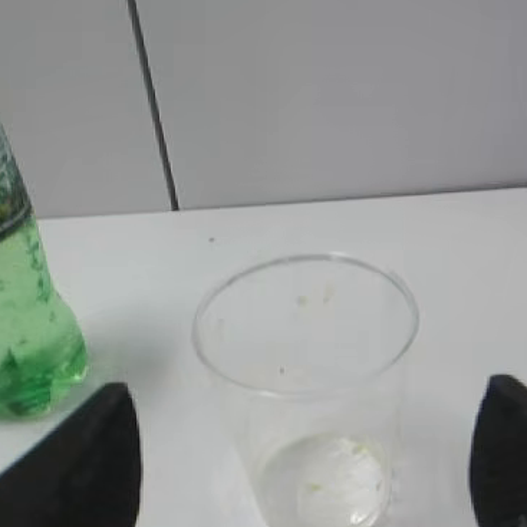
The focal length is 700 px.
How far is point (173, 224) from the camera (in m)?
0.446
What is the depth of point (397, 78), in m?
0.403
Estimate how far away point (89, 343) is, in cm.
36.1
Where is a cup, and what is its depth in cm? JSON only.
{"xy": [303, 339], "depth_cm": 26.7}
